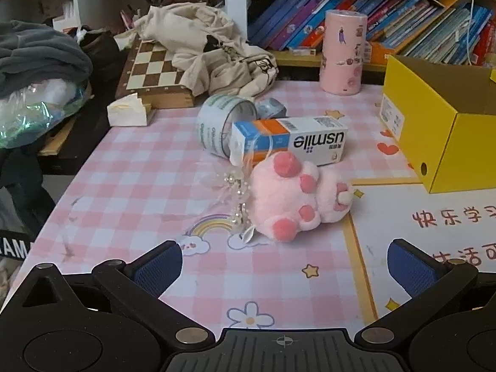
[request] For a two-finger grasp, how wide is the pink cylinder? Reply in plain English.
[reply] Maybe 80 millimetres.
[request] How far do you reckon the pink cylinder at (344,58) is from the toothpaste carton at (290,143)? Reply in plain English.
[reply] I'd say 293 millimetres.
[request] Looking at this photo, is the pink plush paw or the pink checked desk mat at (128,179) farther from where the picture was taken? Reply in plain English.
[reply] My answer is the pink checked desk mat.
